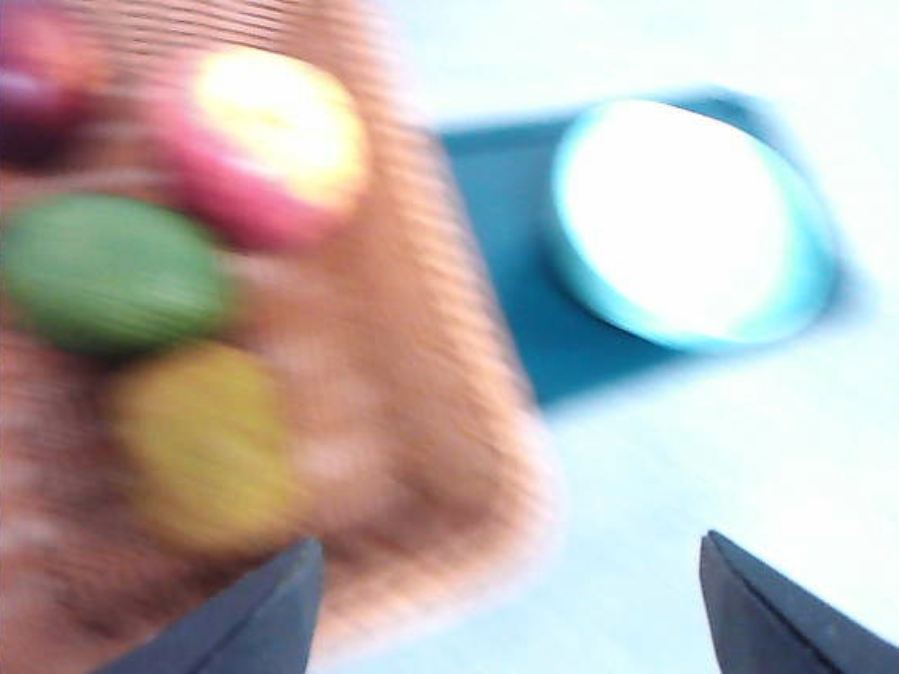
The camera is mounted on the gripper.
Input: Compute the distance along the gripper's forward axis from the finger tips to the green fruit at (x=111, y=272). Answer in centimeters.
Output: approximately 12.8 centimeters
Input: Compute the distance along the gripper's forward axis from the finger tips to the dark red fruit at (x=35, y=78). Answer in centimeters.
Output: approximately 16.3 centimeters
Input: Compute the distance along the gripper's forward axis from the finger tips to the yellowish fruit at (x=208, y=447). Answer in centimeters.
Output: approximately 10.3 centimeters
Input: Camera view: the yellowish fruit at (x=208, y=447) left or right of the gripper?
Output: left
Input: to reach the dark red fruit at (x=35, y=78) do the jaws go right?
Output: no
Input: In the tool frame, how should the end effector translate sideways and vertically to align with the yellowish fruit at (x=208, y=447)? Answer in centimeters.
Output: left 9.8 centimeters / down 2.9 centimeters
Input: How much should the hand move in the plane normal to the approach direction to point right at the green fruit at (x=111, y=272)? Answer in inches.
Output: left 5.2 inches / up 0.9 inches
